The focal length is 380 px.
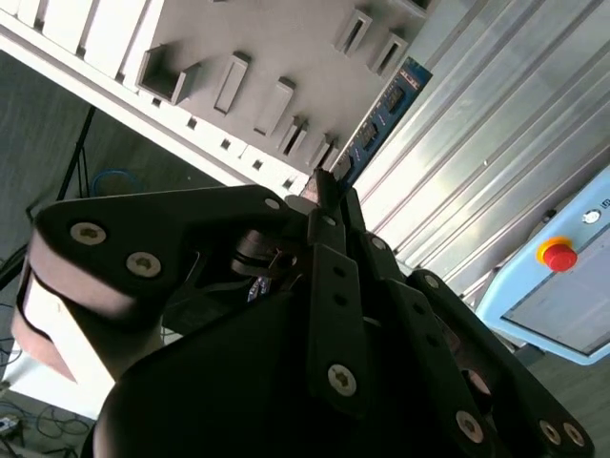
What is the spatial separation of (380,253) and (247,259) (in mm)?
45

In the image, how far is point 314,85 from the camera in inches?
14.11

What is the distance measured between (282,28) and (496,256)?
0.355m

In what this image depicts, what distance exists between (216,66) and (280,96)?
0.066 meters

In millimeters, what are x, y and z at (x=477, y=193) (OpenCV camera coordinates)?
(193, -36, 417)

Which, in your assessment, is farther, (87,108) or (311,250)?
(87,108)

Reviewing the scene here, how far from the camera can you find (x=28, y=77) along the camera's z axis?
1.185 meters

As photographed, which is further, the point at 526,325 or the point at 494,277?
the point at 526,325

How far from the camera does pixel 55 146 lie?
1.305m

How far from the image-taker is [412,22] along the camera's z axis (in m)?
0.327

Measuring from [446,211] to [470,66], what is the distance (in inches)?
6.12

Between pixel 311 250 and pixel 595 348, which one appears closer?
pixel 311 250

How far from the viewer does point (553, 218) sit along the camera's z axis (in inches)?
15.51

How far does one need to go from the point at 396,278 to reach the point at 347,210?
39 millimetres

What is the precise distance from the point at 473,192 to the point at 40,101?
1.375 meters

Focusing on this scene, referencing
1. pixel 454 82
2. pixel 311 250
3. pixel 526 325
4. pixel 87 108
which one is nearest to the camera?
pixel 311 250

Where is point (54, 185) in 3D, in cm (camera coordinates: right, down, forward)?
(-92.3, -15.0, 138.7)

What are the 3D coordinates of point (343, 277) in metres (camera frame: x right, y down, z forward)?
(0.010, 0.013, 0.097)

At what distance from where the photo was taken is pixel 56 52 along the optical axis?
1.175ft

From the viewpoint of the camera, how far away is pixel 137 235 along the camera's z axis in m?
0.081

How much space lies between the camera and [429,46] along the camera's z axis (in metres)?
0.341

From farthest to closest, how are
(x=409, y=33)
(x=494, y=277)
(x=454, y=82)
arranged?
(x=494, y=277)
(x=454, y=82)
(x=409, y=33)

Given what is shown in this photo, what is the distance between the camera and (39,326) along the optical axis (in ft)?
0.271
